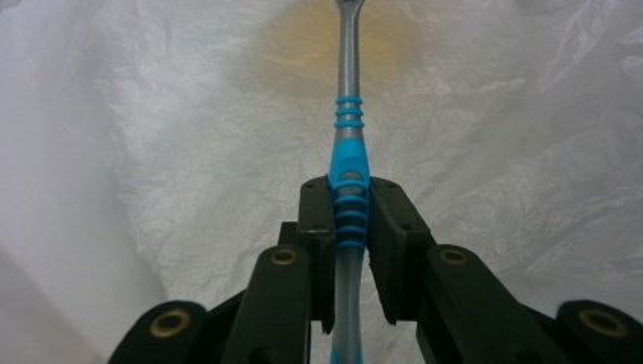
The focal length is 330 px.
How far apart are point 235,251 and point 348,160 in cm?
9.7

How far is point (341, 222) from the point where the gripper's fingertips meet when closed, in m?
0.015

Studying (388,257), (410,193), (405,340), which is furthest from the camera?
(410,193)

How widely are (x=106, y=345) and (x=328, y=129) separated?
16.2 centimetres

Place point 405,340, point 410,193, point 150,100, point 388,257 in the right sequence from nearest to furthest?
point 388,257 → point 405,340 → point 410,193 → point 150,100

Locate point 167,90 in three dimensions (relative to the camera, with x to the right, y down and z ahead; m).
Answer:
(-0.098, -0.059, 0.211)

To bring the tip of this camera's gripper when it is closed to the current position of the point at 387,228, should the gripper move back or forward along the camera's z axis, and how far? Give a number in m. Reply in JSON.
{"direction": "back", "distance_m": 0.030}

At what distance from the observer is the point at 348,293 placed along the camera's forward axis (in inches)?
3.99

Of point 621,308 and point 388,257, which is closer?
point 388,257

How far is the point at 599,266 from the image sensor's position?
0.175 meters

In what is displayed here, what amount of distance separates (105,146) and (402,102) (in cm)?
18.5

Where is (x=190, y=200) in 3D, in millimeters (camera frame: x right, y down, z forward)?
(-73, 11, 185)

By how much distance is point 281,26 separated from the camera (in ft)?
0.759

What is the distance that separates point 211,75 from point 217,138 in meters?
0.048

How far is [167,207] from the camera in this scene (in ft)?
0.601

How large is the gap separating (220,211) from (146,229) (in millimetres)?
41

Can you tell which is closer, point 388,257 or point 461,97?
point 388,257

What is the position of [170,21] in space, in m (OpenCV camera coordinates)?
(-0.106, -0.113, 0.232)

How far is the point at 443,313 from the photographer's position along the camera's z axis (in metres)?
0.060

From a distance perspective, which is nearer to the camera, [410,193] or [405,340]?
[405,340]

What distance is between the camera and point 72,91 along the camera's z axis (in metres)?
0.210

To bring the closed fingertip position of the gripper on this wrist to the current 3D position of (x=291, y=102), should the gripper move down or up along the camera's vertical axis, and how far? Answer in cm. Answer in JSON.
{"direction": "up", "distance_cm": 5.7}

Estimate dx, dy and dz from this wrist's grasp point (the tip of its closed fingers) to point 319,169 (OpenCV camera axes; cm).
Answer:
(-1.1, -1.4, 8.0)

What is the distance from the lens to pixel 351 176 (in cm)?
10.6

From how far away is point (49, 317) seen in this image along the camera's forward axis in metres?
0.163

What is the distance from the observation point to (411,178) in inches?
7.51
